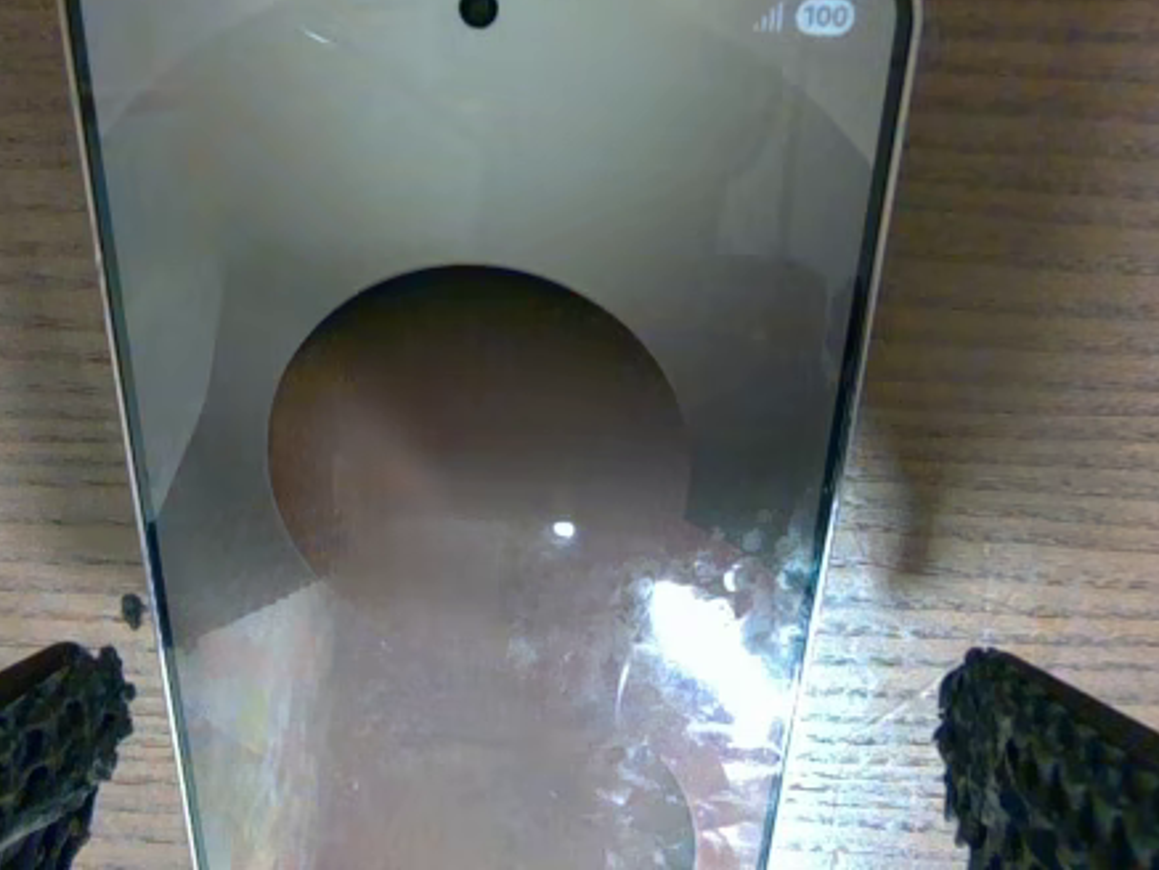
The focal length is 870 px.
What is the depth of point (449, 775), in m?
0.115
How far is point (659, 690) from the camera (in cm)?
10.9
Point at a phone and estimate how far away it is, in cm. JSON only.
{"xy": [489, 171], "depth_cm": 8.5}
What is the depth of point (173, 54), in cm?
8.1
